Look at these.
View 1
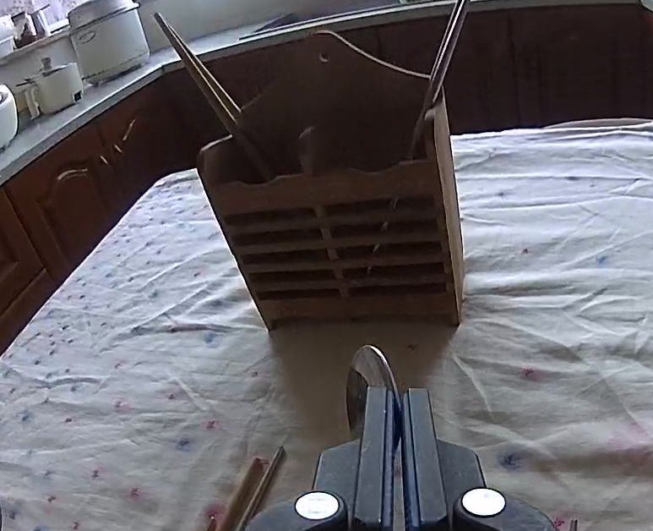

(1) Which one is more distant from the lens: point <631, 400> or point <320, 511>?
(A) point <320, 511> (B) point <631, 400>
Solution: (B)
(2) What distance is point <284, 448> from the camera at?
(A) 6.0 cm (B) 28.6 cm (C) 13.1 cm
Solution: (B)
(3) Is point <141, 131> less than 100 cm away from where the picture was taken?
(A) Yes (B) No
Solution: (B)
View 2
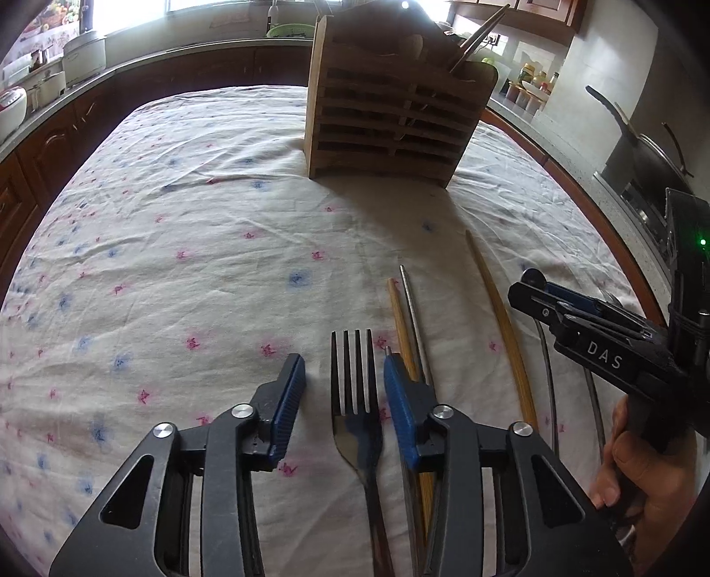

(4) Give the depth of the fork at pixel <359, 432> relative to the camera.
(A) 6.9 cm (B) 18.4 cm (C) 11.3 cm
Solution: (C)
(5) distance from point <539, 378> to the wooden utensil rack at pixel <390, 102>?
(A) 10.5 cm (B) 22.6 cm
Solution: (B)
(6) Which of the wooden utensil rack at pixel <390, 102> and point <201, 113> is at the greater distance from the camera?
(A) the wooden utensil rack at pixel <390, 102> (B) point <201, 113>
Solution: (B)
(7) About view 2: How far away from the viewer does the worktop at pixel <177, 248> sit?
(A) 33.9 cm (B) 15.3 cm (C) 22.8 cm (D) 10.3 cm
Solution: (B)
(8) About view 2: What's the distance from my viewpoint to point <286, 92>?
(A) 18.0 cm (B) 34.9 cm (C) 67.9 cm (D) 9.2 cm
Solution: (B)
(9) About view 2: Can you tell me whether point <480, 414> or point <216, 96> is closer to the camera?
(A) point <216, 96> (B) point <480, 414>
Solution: (B)
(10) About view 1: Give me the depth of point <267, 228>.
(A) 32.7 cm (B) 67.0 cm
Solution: (A)
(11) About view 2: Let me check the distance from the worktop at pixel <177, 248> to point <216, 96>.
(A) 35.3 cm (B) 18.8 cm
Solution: (A)
